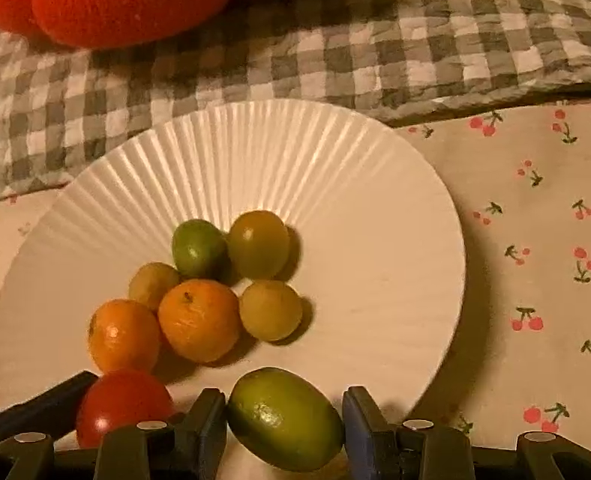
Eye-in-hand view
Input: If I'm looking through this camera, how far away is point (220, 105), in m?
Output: 0.320 m.
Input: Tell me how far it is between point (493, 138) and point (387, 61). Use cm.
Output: 7.7 cm.
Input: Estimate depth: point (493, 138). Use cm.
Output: 27.5 cm.
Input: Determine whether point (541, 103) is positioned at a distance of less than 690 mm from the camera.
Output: Yes.
